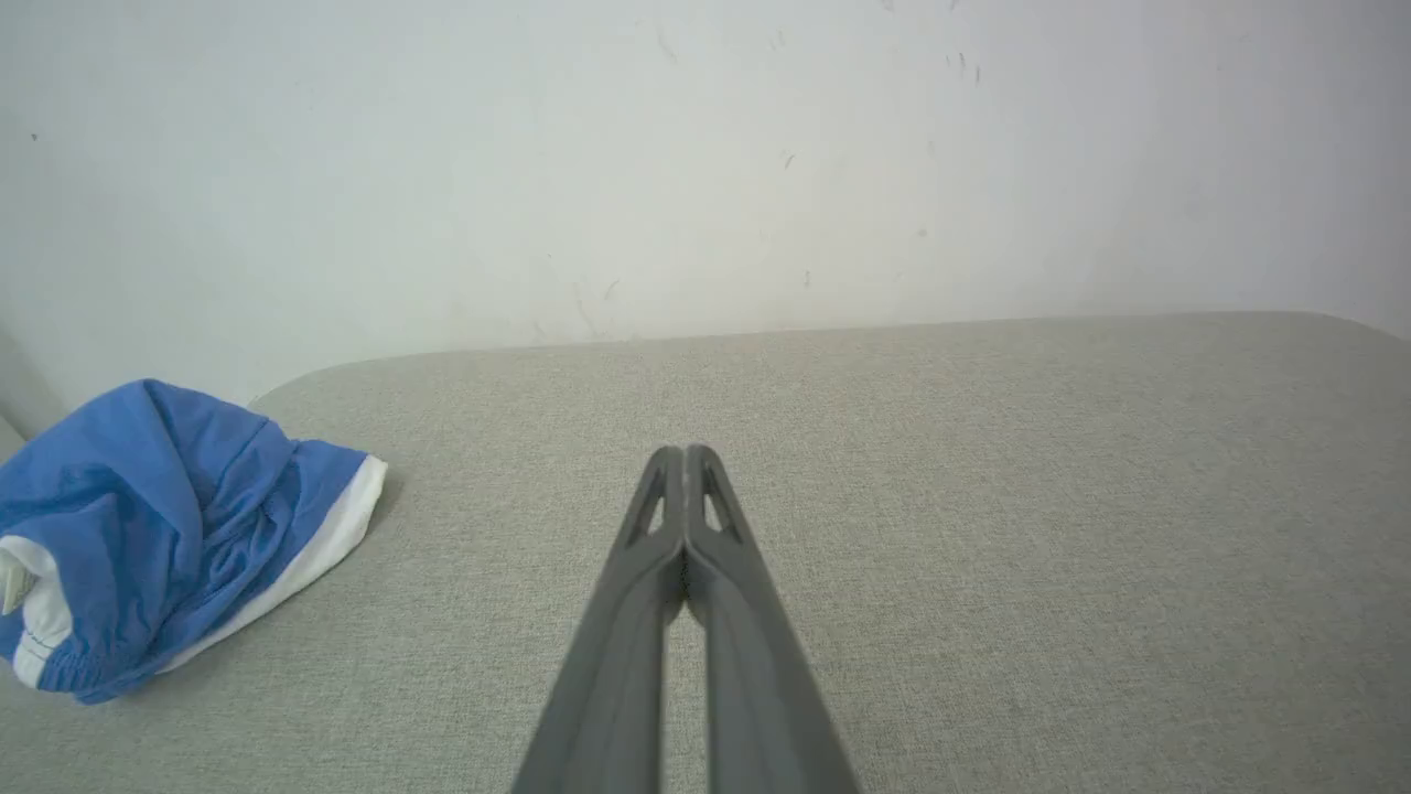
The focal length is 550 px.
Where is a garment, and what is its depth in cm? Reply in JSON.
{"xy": [179, 514], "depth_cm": 23.3}
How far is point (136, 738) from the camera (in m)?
0.219
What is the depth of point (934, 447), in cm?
32.7
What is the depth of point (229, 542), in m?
0.251
